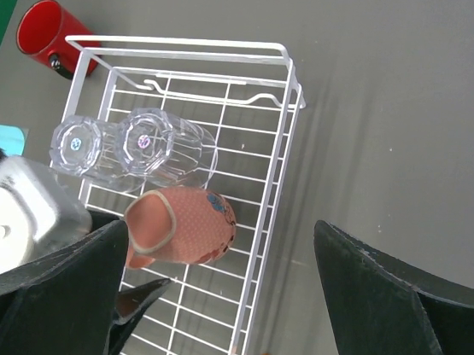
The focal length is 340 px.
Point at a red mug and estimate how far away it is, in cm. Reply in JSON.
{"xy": [45, 25], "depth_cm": 51.0}
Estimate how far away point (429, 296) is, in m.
0.069
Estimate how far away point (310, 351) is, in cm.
34.8
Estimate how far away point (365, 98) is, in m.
0.378
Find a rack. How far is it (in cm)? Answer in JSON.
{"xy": [237, 89], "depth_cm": 43.1}
